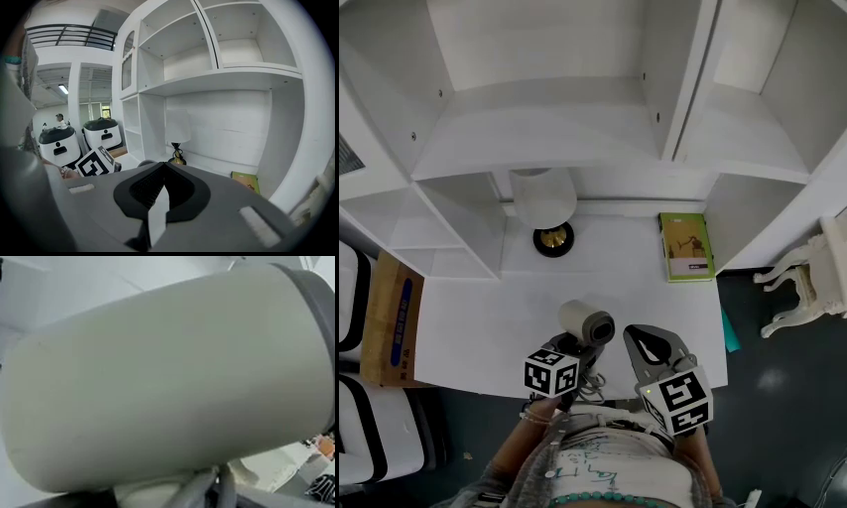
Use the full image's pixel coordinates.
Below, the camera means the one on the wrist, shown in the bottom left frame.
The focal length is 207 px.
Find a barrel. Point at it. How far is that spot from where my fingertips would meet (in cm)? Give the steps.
Where the fingertips would meet: at (177, 478), depth: about 11.0 cm
Barrel: at (175, 379), depth: about 6.9 cm
Ahead = object depth - fingertip depth = 6.9 - 11.0 = -4.1 cm
Right of the fingertips: about -0.4 cm
Down from the fingertips: about -5.4 cm
Total distance = sqrt(ahead^2 + right^2 + down^2) = sqrt((-4.1)^2 + (-0.4)^2 + (-5.4)^2) = 6.8 cm
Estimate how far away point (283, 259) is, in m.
0.386
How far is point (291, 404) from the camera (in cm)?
7.0
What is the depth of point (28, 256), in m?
0.195
